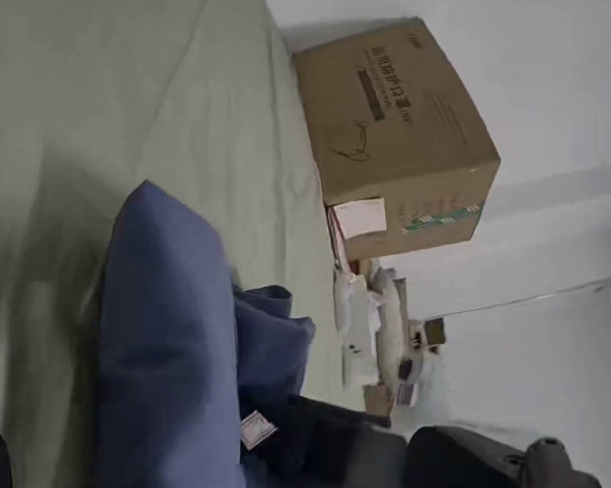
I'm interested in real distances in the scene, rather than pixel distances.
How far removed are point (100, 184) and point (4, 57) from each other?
69mm

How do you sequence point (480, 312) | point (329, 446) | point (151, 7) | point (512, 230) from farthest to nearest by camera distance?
point (480, 312), point (512, 230), point (151, 7), point (329, 446)

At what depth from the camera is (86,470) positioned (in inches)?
3.73

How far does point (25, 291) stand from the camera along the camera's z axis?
0.290 feet

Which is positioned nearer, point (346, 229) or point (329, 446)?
point (329, 446)

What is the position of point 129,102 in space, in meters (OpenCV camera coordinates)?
(-0.092, -0.080, 0.168)

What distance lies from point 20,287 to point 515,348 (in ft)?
10.992

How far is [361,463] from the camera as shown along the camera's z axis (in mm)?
168

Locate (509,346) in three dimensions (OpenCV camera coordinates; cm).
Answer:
(179.1, 81.0, 271.8)

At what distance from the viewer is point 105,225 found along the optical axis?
0.438ft

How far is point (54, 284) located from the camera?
0.101 metres

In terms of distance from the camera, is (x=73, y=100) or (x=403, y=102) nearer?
(x=73, y=100)

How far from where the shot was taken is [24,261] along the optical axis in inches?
3.54

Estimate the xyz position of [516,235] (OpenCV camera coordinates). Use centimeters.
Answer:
(153.2, -7.7, 233.8)

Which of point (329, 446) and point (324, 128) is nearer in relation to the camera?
point (329, 446)

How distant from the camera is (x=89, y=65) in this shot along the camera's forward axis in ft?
0.455

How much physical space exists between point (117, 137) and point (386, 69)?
1082 mm

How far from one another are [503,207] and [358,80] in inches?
62.43

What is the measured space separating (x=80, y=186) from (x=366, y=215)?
0.954 meters

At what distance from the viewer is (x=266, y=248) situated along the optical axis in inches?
13.66

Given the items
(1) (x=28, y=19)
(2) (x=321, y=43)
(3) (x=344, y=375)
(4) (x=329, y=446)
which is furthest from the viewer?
(2) (x=321, y=43)

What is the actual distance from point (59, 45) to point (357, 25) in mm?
1213

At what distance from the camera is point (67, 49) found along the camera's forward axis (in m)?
0.124
